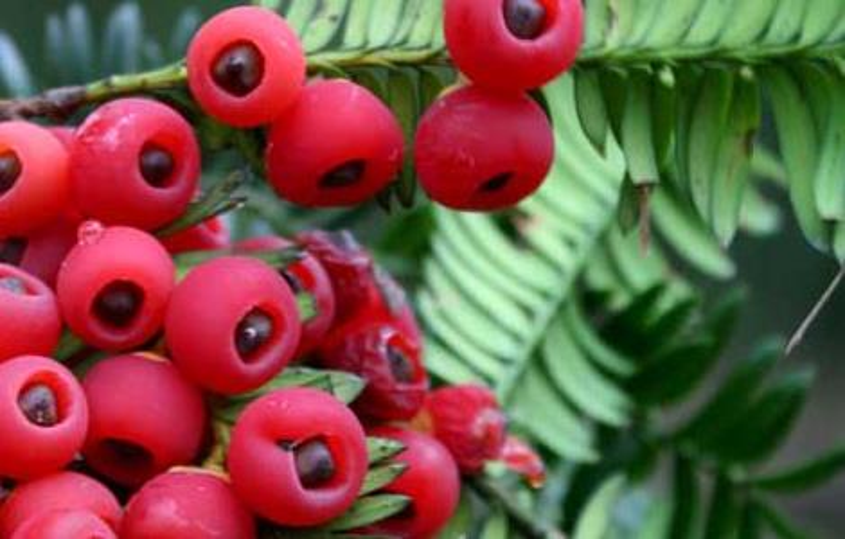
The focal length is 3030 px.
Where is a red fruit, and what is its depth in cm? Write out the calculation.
Pixel: (297, 457)
Edge pixels: (241, 414), (353, 500)
Apparent size = √((353 − 241)² + (500 − 414)²) = 141 px
Real size ≈ 1.0 cm
Depth = focal length × real size / apparent size = 3030 × 1.0 / 141 = 21.5 cm
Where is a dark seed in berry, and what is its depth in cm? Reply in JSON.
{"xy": [240, 69], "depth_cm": 23.4}
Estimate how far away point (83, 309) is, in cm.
22.7
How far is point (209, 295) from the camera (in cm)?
22.8
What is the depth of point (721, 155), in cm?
24.8
